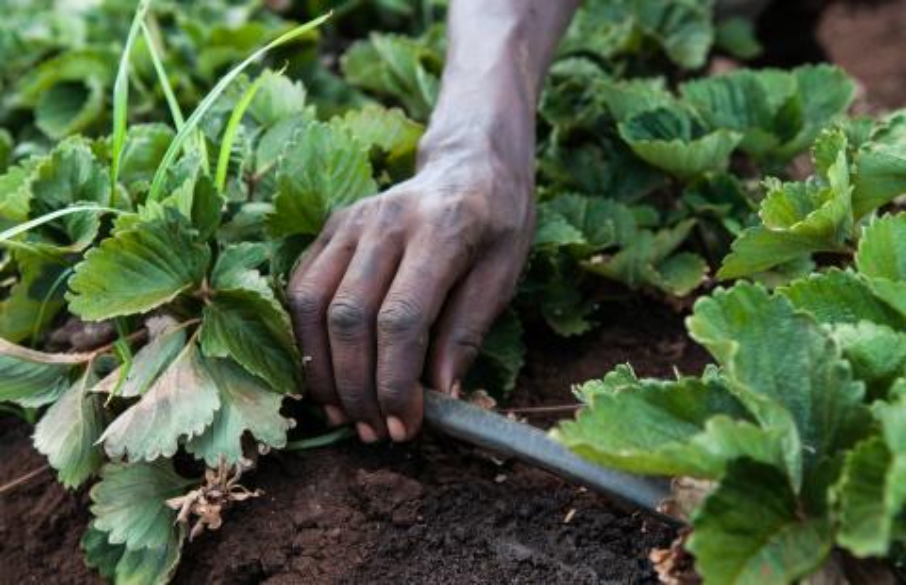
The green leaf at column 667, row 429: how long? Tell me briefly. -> My estimate is 9.3 centimetres.
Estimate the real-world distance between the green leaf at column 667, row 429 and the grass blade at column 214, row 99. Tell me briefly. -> About 35.2 centimetres.
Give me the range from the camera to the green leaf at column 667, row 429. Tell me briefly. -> About 81.5 centimetres from the camera.
